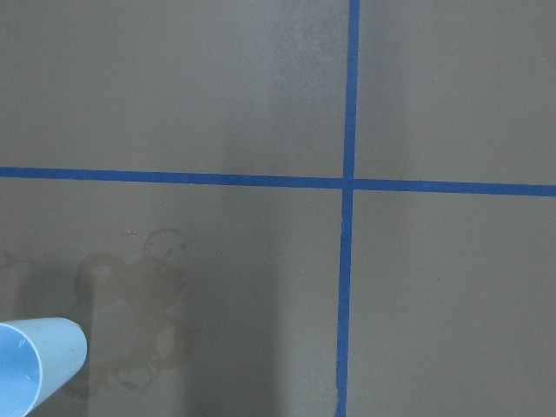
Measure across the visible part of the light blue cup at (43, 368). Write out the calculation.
True size ≈ 6.4 cm
Endpoints: (43, 319), (43, 400)
Size in pixels = 400 - 319 = 81 px
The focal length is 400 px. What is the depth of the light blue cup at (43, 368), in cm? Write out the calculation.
Depth = focal length * true size / size in pixels = 400 * 6.4 / 81 = 31.6 cm
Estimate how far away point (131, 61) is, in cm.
39.4
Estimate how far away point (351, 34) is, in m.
0.38
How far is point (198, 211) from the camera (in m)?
0.38
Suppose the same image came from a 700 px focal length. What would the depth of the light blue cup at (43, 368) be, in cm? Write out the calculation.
Depth = focal length * true size / size in pixels = 700 * 6.4 / 81 = 55.3 cm
